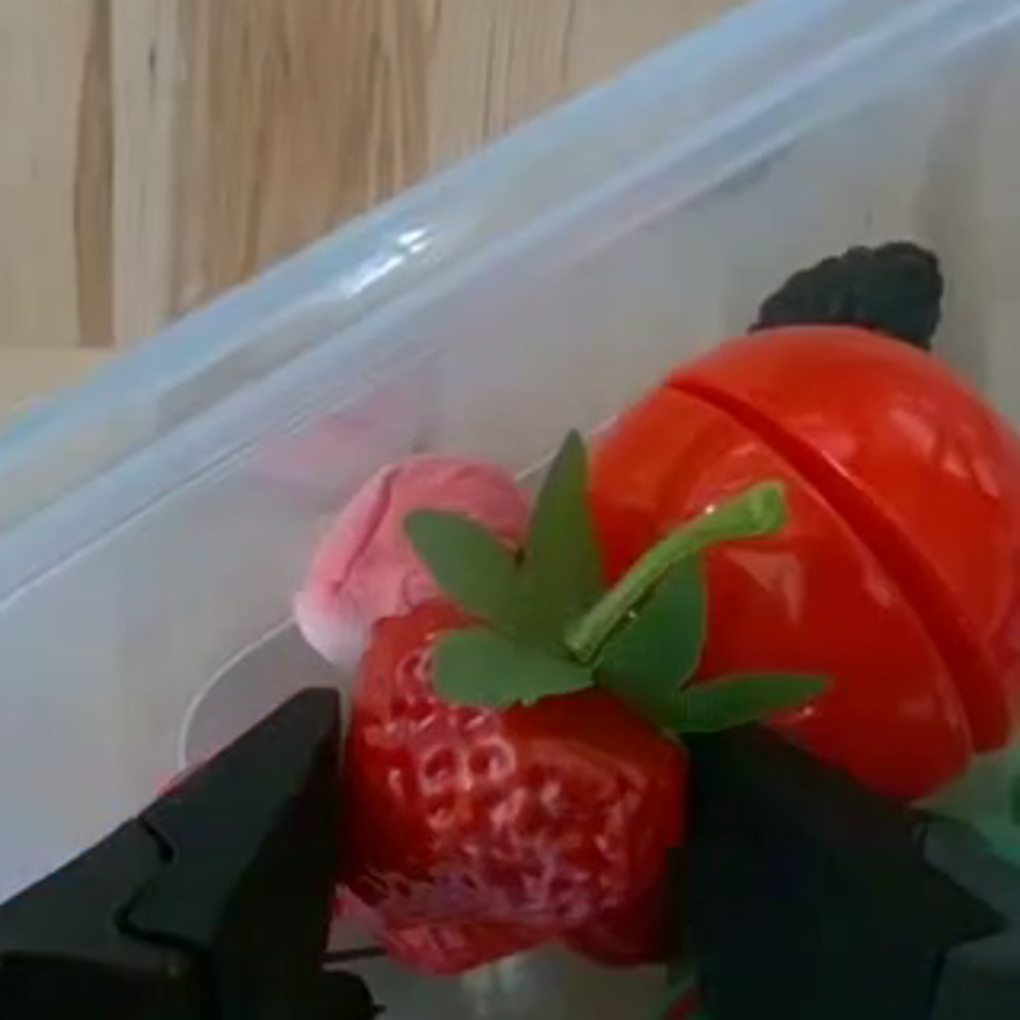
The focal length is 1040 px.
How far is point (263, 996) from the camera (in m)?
0.071
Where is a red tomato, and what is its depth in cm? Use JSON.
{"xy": [900, 599], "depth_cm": 10.2}
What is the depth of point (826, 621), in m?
0.102
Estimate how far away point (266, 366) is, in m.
0.144
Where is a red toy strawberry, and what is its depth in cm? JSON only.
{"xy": [529, 698], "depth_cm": 9.0}
